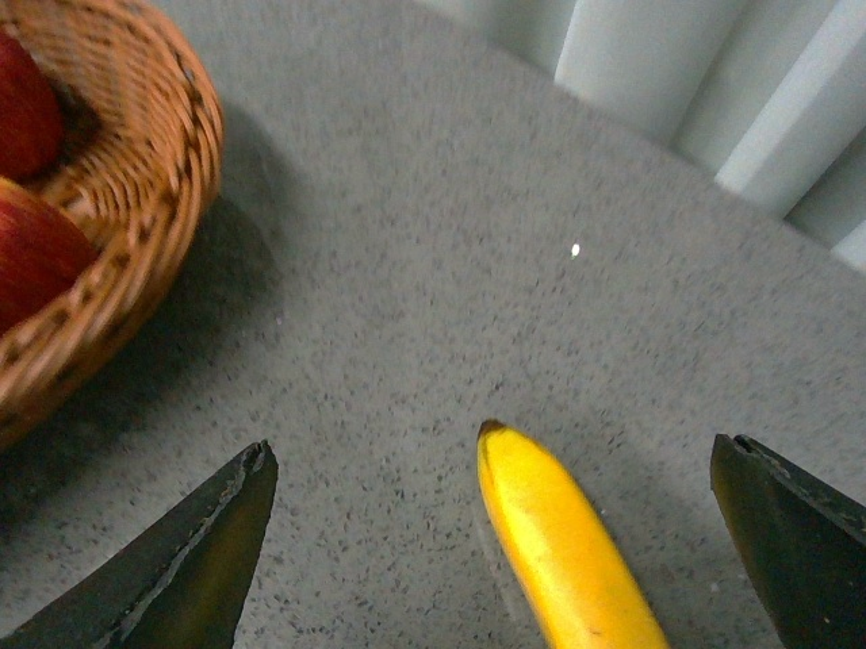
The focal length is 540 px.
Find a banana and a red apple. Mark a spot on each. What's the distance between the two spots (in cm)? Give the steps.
Banana: pixel (578, 584), depth ~ 16.2 cm
Red apple: pixel (31, 125), depth ~ 24.8 cm
Offset across the image ~ 28.8 cm
Depth offset = 24.8 - 16.2 = 8.6 cm
Distance = sqrt(offset across the image**2 + depth offset**2) = sqrt(28.8**2 + 8.6**2) = 30.1 cm
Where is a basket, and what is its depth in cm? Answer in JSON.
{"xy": [137, 175], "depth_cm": 27.0}
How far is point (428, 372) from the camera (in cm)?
23.3
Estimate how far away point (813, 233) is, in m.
0.295
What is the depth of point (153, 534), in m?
0.074
